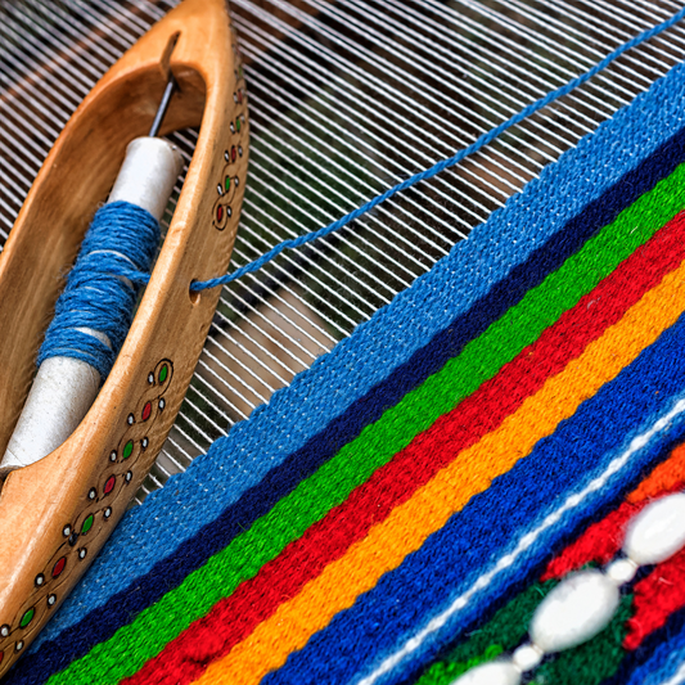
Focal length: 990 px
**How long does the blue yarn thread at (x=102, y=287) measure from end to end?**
1.8 inches

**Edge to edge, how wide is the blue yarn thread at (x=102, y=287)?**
0.8 inches

